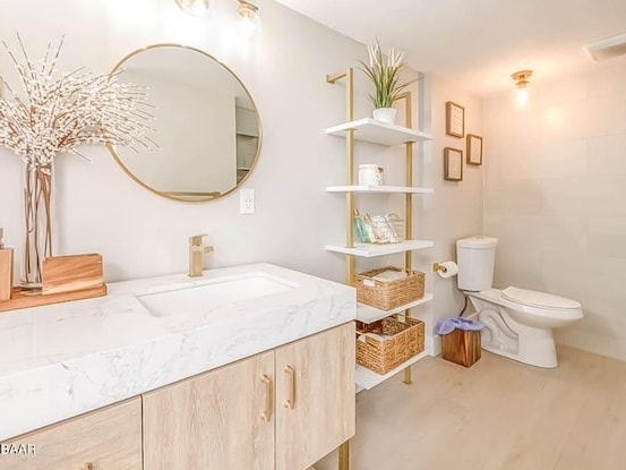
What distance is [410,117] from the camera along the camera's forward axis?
2.18m

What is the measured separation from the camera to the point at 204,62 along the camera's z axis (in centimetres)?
139

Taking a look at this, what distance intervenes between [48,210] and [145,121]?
1.54 ft

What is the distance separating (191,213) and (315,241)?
0.70 metres

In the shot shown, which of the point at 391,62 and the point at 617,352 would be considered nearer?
the point at 391,62

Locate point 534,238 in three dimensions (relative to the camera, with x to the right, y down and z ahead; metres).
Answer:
(1.93, 0.03, 2.86)

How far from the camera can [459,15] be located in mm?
1739

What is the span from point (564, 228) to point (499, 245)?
0.51 metres

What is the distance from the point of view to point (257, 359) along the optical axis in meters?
0.90

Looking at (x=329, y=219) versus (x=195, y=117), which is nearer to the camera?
(x=195, y=117)

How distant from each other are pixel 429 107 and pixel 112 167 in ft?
7.15

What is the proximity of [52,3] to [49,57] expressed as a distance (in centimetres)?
18

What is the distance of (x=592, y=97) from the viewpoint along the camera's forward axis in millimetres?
2535

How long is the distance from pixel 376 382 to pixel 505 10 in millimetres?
2042

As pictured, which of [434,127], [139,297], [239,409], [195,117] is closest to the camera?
[239,409]

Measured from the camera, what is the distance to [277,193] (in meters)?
1.66

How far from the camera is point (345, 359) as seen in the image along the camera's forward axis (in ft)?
3.73

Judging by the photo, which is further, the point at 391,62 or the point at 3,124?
the point at 391,62

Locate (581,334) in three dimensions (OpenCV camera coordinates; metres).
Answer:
(2.16, 0.80, 2.65)

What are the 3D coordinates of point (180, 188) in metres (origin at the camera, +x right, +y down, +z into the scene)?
(-0.56, -0.19, 1.35)

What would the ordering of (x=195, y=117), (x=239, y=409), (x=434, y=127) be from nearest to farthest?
(x=239, y=409), (x=195, y=117), (x=434, y=127)

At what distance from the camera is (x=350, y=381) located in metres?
1.17

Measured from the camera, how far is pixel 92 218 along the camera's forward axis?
1.15 metres
